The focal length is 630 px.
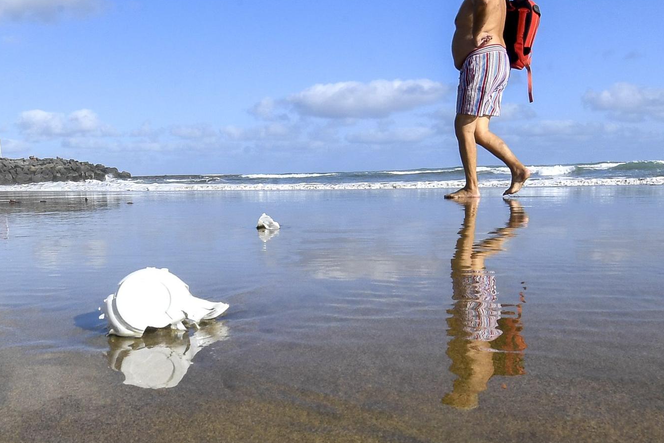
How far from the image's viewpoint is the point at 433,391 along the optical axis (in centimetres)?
157

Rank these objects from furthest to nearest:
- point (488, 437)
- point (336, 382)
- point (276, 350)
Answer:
point (276, 350) → point (336, 382) → point (488, 437)

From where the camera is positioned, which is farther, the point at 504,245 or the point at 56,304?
the point at 504,245

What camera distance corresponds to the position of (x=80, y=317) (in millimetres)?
2592

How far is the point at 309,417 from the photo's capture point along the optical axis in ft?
4.76

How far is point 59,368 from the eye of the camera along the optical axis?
1.91 m

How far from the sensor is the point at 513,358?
5.97ft

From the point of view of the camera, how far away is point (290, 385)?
167 centimetres

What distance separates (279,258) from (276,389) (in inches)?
97.7

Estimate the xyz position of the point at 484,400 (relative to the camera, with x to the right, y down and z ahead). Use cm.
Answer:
(37, 43, 149)

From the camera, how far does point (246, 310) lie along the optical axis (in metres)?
2.64

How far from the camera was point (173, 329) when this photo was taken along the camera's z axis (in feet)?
7.59

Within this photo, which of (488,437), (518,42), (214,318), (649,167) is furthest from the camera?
(649,167)

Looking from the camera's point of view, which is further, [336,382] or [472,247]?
[472,247]

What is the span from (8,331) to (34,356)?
0.43m

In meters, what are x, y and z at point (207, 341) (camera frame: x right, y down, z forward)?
(-0.42, 0.41, 2.15)

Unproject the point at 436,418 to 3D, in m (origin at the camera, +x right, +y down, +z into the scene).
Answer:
(0.24, 0.45, 1.39)

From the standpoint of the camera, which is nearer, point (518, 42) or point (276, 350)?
point (276, 350)

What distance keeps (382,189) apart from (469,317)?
544 inches

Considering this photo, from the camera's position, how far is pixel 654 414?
1365mm

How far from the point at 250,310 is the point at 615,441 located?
65.7 inches

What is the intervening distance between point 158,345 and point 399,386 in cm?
92

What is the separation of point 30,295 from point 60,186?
77.4 ft
